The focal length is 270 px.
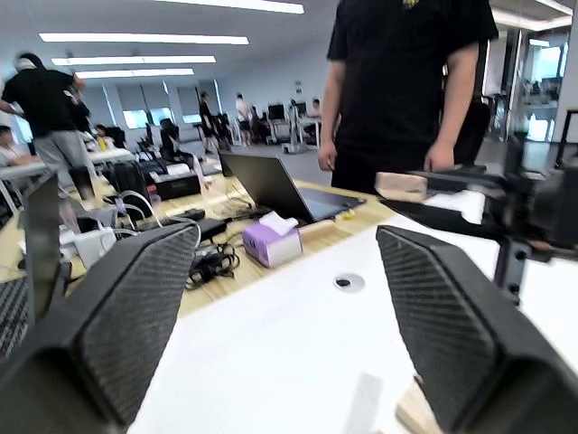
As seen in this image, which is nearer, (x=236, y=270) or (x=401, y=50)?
(x=236, y=270)

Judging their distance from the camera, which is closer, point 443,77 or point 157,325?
point 157,325

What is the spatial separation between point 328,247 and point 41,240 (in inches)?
21.80

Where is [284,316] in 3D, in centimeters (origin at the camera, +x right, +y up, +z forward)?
(-0.5, -15.1, 44.9)

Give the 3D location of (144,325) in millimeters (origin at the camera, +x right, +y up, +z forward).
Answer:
(-35, -25, 67)

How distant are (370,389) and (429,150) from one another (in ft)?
2.780

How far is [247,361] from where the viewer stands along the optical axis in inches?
14.77

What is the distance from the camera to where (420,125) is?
0.940 meters

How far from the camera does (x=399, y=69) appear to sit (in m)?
0.897

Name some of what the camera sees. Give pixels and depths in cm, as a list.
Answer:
- tissue box (269, 244): 59.1 cm

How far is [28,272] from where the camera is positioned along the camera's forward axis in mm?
386

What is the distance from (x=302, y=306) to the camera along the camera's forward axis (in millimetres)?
469

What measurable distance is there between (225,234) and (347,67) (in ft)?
2.526

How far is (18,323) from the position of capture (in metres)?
0.472

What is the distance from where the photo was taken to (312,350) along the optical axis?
38.0cm

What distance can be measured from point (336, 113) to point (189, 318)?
96.8 centimetres

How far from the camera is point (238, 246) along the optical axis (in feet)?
2.370

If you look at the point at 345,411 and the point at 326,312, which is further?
the point at 326,312
